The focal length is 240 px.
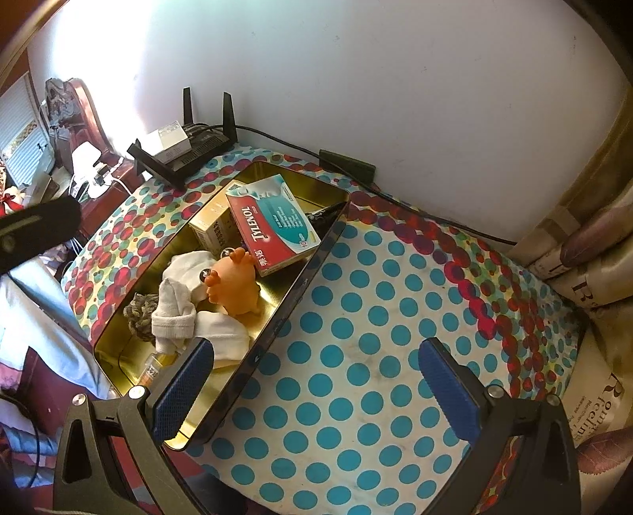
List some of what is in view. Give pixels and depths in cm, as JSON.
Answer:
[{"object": "black router", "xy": [190, 147], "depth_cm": 35.5}, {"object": "black adapter", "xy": [348, 164], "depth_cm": 37.1}, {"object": "orange toy", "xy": [234, 285], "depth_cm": 20.4}, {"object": "yellow box", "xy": [212, 226], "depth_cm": 25.3}, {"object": "camouflage sock ball", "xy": [139, 313], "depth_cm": 19.3}, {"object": "gold tin tray", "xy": [301, 285], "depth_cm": 24.4}]

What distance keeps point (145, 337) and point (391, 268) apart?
0.297m

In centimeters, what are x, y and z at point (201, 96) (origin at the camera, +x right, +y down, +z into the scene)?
(-24.2, -36.4, 37.4)

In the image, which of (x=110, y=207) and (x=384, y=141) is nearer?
(x=384, y=141)

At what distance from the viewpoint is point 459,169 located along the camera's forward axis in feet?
0.916

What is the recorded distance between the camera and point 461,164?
0.890 feet

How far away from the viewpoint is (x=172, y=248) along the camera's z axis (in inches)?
9.78

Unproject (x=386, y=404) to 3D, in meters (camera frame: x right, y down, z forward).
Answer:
(0.072, 0.138, 0.214)

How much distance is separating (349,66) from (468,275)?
13.06 inches

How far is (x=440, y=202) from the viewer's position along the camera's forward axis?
1.100 feet

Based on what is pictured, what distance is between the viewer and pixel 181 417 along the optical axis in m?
0.070

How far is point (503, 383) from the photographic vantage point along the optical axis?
0.211 metres

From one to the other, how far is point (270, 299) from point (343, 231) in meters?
0.134

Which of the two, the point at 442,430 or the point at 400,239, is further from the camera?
the point at 400,239

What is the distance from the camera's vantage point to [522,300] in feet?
0.898

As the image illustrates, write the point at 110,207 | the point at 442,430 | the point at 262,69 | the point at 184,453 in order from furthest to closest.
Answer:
the point at 110,207 > the point at 262,69 > the point at 442,430 > the point at 184,453

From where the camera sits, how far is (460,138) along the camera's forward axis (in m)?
0.246

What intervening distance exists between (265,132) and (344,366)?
411mm
